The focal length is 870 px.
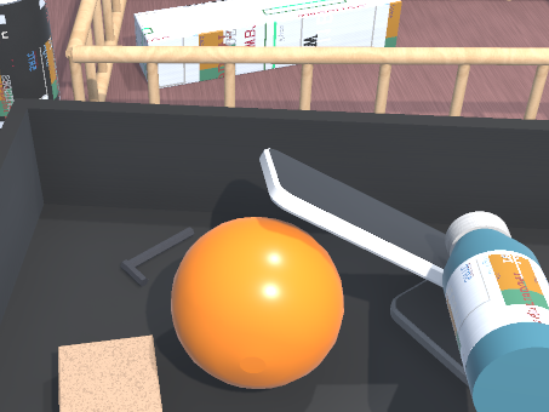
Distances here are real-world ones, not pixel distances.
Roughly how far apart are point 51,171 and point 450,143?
23.3 cm

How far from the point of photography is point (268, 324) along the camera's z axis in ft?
1.262

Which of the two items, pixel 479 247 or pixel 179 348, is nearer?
pixel 479 247

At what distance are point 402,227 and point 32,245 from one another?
215 mm

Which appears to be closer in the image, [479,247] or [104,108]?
[479,247]

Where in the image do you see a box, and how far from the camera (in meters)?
(110,406), 0.398 meters

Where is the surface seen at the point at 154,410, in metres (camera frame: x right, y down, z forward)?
(-0.055, 0.093, 0.398)

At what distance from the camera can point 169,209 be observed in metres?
0.534

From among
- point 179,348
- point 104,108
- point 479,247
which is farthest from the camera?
point 104,108

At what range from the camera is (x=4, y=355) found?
444 mm

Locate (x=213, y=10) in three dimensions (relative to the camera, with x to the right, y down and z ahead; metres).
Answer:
(-0.045, -0.147, 0.650)

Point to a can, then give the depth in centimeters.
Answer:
[4, 39], 48.1 centimeters

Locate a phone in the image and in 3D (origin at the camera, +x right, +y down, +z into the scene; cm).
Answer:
[354, 216], at (3.8, 0.5, 42.0)

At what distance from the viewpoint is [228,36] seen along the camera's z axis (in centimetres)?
63.3

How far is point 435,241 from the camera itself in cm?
45.9

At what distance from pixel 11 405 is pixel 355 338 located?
7.00 inches

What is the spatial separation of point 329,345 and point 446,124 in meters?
0.152

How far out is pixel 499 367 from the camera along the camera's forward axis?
0.331m

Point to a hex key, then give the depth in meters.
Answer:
[153,253], 0.500 meters

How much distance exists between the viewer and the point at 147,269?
49.5 cm

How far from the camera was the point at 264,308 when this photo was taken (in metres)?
0.384
